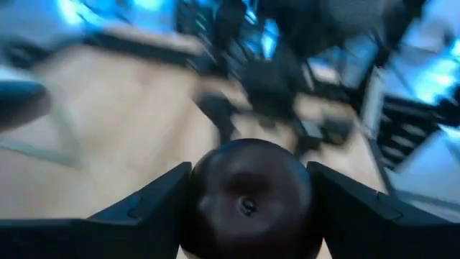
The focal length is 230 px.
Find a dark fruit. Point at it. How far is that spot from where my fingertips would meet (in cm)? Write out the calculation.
Where the fingertips would meet: pixel (253, 172), depth ≈ 11.0 cm
Dark fruit: pixel (249, 216), depth ≈ 7.9 cm
Ahead = object depth - fingertip depth = 7.9 - 11.0 = -3.1 cm
Right of the fingertips ≈ -0.4 cm
Down from the fingertips ≈ 1.0 cm
Straight-line distance = sqrt(ahead^2 + right^2 + down^2) = sqrt((-3.1)^2 + (-0.4)^2 + 1.0^2) = 3.3 cm
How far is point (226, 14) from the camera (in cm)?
47.9
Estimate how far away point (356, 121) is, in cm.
54.5
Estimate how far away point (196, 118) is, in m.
0.46
